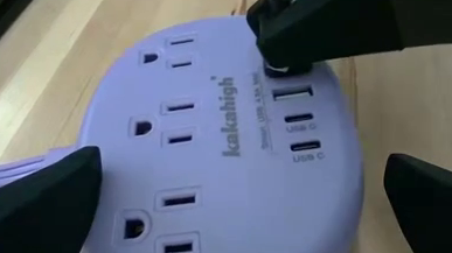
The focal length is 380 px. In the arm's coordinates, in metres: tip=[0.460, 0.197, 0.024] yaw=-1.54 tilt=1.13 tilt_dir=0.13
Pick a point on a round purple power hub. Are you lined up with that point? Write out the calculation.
Round purple power hub: pixel (221, 157)
Spot straight below the gripper: (247, 172)
Offset right in the image ~ -0.008 m
Offset up in the image ~ 0.005 m
Image right, in the arm's axes = (cos(yaw), sin(yaw)) = (cos(-1.54), sin(-1.54)) = (0.031, -1.000)
Image up, in the arm's axes = (-sin(yaw), cos(yaw)) = (1.000, 0.031)
Move = offset right * image right + offset up * image up = -0.008 * (0.031, -1.000) + 0.005 * (1.000, 0.031) = (0.005, 0.008) m
Target = tip + move = (0.460, 0.197) + (0.005, 0.008) = (0.465, 0.205) m
Distance to move = sqrt(0.005**2 + 0.008**2) = 0.009 m
Lined up (within 0.02 m)? 0.009 < 0.02, so yes
